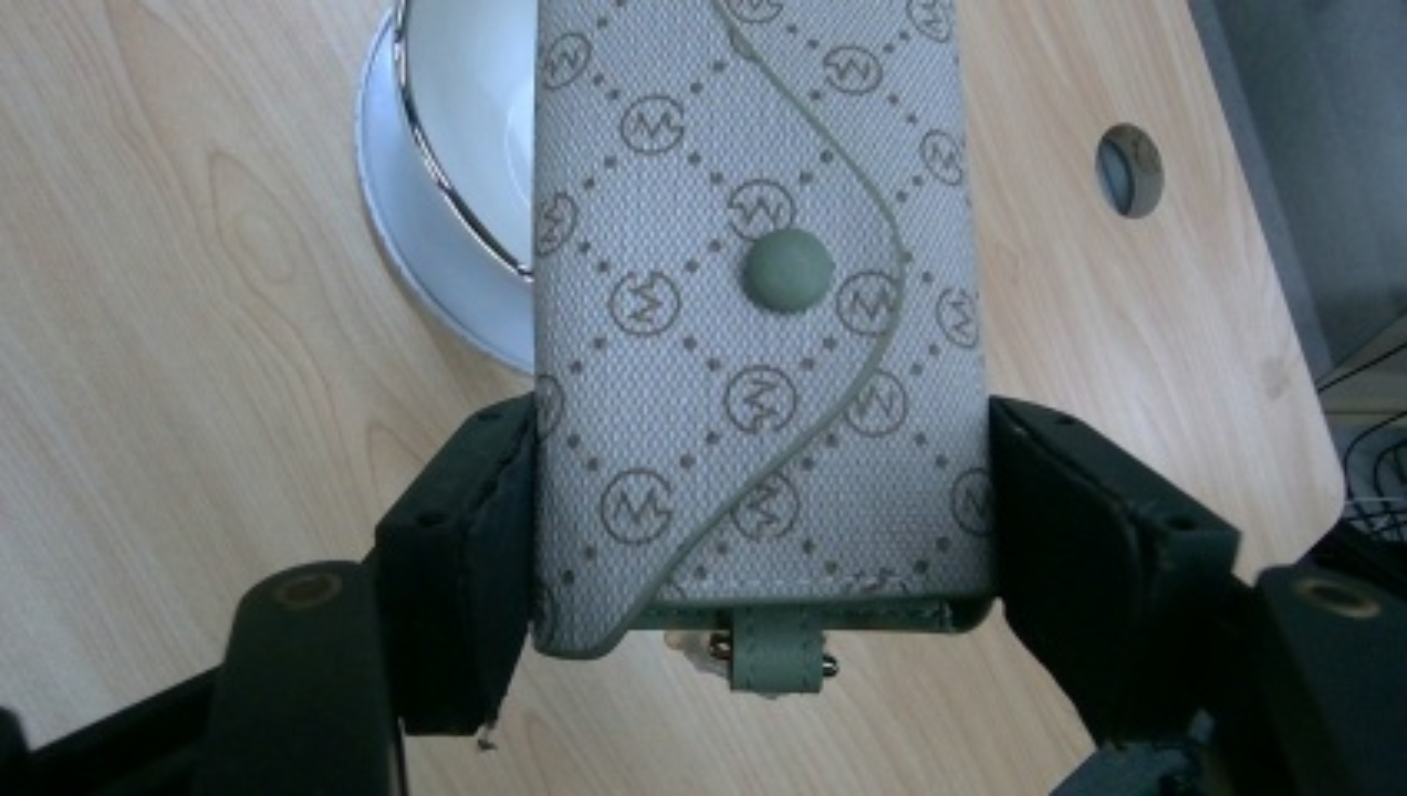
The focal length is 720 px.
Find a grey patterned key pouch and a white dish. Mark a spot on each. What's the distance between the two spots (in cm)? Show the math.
Grey patterned key pouch: at (764, 492), depth: about 8.3 cm
White dish: at (472, 286), depth: about 24.0 cm
Difference across the image: about 9.6 cm
Depth difference = 24.0 - 8.3 = 15.7 cm
Total distance = sqrt(difference across the image^2 + depth difference^2) = sqrt(9.6^2 + 15.7^2) = 18.4 cm
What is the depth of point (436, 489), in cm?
7.2
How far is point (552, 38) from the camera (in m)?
0.09
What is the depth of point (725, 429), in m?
0.08
